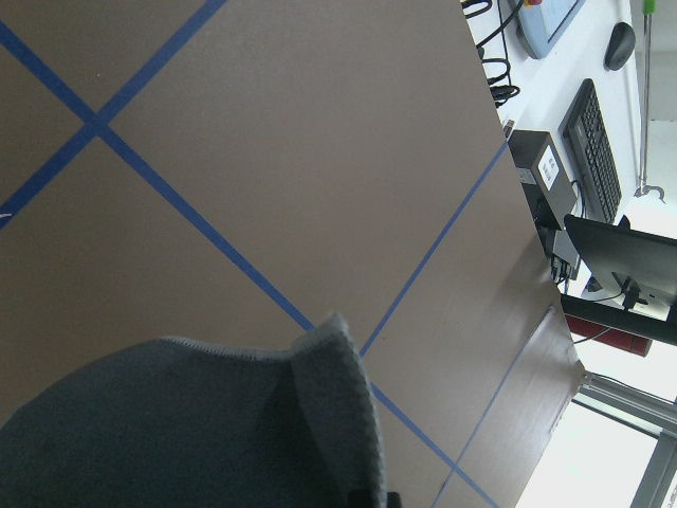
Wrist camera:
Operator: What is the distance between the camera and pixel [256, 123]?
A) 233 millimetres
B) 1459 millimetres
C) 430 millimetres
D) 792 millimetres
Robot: C
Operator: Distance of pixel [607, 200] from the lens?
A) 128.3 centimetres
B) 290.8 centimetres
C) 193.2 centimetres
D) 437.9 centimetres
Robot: A
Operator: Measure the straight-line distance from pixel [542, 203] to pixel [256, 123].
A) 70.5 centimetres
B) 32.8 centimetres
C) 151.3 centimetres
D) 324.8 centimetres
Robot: A
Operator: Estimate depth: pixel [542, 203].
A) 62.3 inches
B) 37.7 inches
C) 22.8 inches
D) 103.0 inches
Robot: B
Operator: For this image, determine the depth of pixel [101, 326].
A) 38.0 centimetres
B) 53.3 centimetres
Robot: A
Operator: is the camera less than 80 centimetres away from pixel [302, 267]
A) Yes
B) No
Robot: A
